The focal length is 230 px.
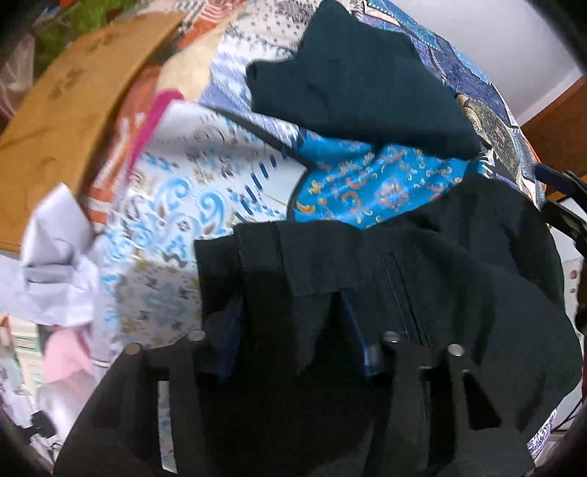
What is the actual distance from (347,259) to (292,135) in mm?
89

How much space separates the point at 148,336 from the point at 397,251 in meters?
0.15

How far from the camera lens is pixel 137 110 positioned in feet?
0.68

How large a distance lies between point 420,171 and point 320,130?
0.369ft

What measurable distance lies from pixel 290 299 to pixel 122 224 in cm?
10.2

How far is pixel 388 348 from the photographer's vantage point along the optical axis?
7.0 centimetres

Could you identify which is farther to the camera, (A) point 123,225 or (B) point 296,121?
(B) point 296,121

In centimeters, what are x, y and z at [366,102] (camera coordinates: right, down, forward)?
(7.0, -12.8, 18.1)

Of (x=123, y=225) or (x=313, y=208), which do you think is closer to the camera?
(x=123, y=225)

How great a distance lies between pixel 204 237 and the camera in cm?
13.1

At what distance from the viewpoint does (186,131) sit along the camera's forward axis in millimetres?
105

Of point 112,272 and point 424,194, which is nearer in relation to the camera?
point 112,272

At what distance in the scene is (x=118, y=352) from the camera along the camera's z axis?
0.09 m

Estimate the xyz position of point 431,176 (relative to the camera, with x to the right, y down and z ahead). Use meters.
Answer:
(0.141, -0.061, 0.194)

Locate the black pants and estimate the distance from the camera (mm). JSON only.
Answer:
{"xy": [440, 278], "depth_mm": 118}

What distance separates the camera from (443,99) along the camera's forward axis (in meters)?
0.19

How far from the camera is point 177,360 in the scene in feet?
0.20

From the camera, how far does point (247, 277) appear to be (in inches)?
4.37
